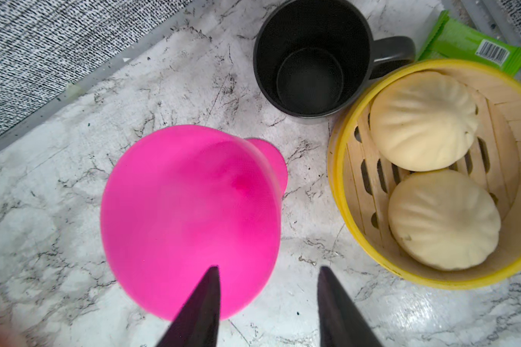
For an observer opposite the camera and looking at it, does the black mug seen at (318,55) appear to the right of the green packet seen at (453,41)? yes
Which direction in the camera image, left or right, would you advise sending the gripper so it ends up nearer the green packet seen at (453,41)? right
